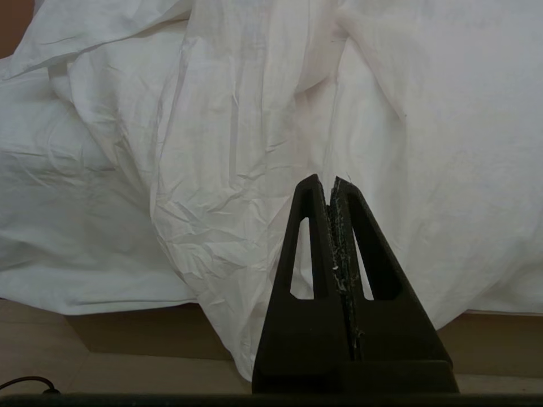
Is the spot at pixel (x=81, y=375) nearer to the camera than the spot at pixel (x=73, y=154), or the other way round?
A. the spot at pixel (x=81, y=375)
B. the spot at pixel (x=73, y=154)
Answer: B
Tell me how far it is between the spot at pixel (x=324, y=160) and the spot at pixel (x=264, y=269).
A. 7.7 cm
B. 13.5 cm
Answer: B
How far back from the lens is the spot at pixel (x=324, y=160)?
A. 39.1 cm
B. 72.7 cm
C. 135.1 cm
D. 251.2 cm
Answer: A
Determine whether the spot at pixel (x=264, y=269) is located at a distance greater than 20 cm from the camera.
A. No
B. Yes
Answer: B
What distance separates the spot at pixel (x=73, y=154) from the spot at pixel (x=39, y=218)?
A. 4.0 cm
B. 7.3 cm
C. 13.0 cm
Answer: C
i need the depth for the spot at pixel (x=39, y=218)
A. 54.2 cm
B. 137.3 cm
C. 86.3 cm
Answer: A
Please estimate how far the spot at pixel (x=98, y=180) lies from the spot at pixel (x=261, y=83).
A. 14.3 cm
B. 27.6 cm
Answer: B
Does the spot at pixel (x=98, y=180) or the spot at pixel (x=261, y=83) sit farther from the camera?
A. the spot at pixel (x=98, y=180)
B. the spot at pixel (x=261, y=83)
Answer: A
